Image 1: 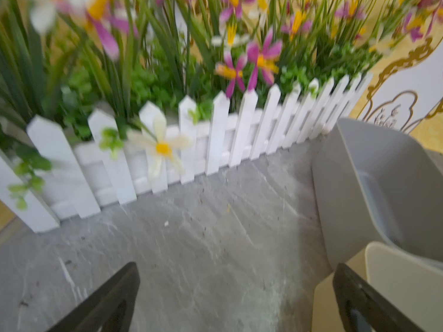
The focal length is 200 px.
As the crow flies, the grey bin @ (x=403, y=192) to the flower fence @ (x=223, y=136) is 291 mm.
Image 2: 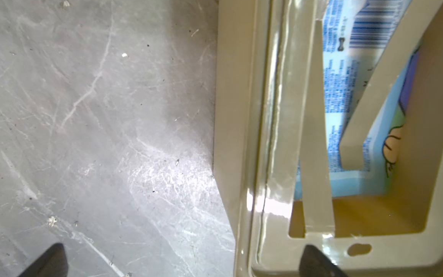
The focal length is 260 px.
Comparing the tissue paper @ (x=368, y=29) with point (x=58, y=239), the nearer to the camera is the tissue paper @ (x=368, y=29).
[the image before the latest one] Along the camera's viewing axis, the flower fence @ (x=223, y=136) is 247 mm out.
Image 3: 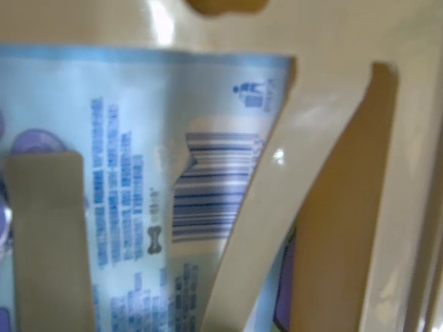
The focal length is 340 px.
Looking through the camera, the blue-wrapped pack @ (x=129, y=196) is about 78 mm away.
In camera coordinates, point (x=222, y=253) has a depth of 94 mm.
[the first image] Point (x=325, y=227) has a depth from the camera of 242 mm.
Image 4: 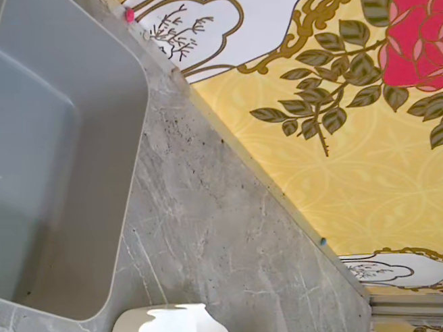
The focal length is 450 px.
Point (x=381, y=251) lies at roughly 797 mm from the camera.
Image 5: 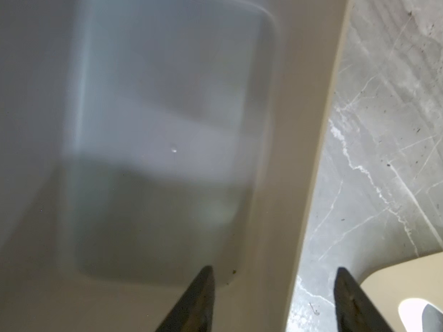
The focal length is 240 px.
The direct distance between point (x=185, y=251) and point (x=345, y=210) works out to 113 mm.
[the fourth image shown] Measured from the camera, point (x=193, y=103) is 542 mm away.
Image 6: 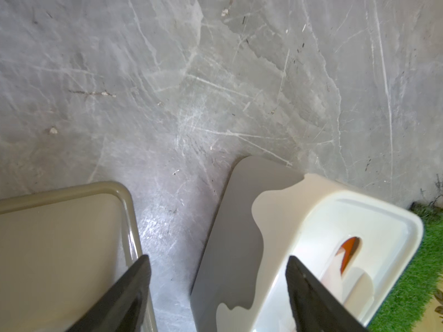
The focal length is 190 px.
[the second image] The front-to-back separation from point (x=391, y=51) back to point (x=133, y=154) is 58 mm.
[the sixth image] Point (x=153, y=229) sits 174 mm from the camera.
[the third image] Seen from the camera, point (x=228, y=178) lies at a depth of 91 mm.
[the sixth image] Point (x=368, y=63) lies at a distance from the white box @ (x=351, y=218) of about 214 mm.
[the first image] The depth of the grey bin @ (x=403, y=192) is 292 mm.
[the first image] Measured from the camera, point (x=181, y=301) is 187 mm away.
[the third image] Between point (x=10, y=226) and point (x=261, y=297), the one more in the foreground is point (x=10, y=226).
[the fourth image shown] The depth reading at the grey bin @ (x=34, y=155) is 356 mm.
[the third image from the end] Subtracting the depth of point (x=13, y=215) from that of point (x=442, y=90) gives 195 mm.
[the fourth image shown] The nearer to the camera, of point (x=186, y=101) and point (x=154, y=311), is point (x=154, y=311).
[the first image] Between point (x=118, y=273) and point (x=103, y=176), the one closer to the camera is point (x=118, y=273).
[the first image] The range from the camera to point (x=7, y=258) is 195 mm.
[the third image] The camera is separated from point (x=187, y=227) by 89 mm.
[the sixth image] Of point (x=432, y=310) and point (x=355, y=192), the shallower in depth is point (x=355, y=192).
